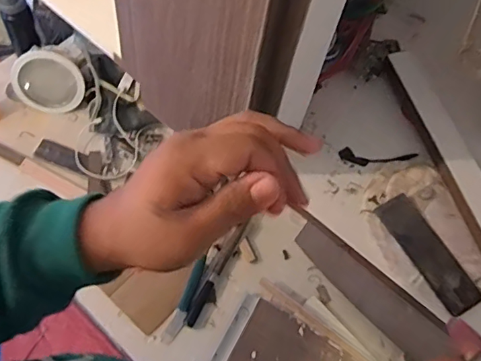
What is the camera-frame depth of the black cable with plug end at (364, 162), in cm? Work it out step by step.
Opposite edges: (339, 150), (416, 157)
Real size parallel to the image plane ≈ 9.3 cm
Apparent size = √((416 - 339)² + (157 - 150)²) = 77 px
Focal length ≈ 490 px
Depth = focal length · real size / apparent size = 490 · 9.3 / 77 = 59.2 cm
